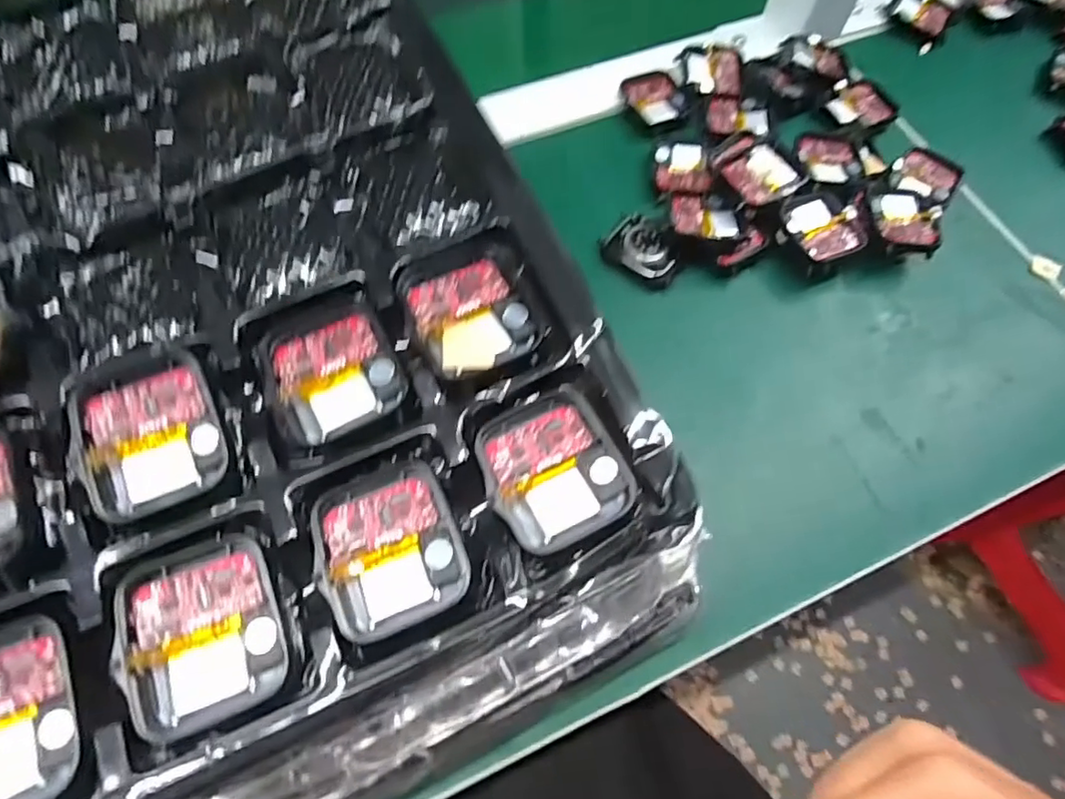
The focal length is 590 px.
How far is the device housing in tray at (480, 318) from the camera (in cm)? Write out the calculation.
Edge pixels: (446, 249), (497, 369)
Physical span ≈ 4.1 cm
Span in pixels = sqrt((497 - 446)^2 + (369 - 249)^2) = 130 px
Distance from the camera = focal length * physical span / span in pixels = 590 * 4.1 / 130 = 18.6 cm
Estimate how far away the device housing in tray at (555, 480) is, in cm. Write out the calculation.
Edge pixels: (517, 406), (587, 537)
Physical span ≈ 4.3 cm
Span in pixels = sqrt((587 - 517)^2 + (537 - 406)^2) = 149 px
Distance from the camera = focal length * physical span / span in pixels = 590 * 4.3 / 149 = 17.0 cm
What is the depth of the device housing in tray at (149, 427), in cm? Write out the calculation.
Edge pixels: (114, 360), (172, 507)
Physical span ≈ 4.5 cm
Span in pixels = sqrt((172 - 114)^2 + (507 - 360)^2) = 158 px
Distance from the camera = focal length * physical span / span in pixels = 590 * 4.5 / 158 = 16.8 cm
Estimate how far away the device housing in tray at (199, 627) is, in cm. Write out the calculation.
Edge pixels: (110, 671), (279, 610)
Physical span ≈ 4.6 cm
Span in pixels = sqrt((279 - 110)^2 + (671 - 610)^2) = 180 px
Distance from the camera = focal length * physical span / span in pixels = 590 * 4.6 / 180 = 15.1 cm
